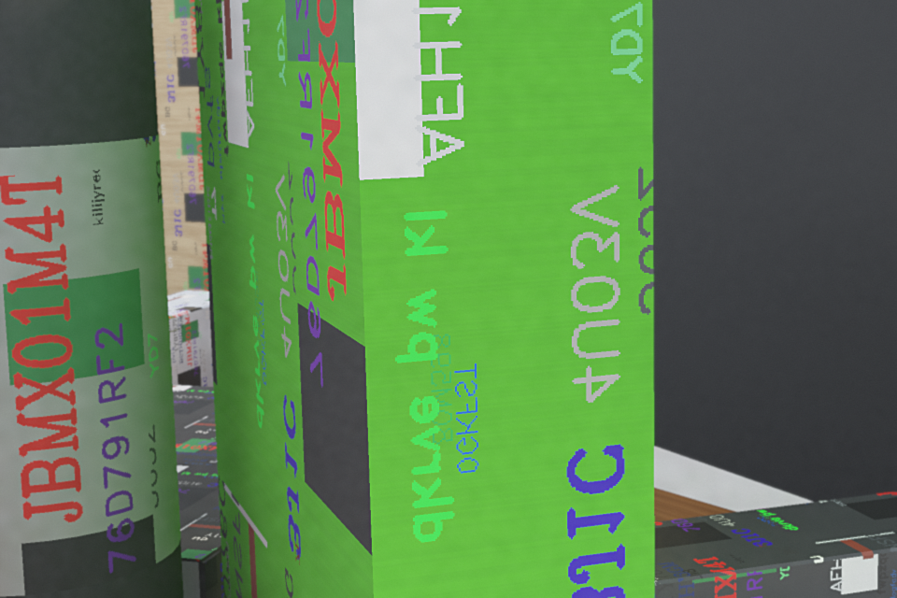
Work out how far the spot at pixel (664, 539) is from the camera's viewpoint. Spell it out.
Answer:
forty-two centimetres
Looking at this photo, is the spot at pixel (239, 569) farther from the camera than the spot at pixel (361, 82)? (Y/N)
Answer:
Y
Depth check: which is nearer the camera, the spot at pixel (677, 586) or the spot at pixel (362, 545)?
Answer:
the spot at pixel (362, 545)
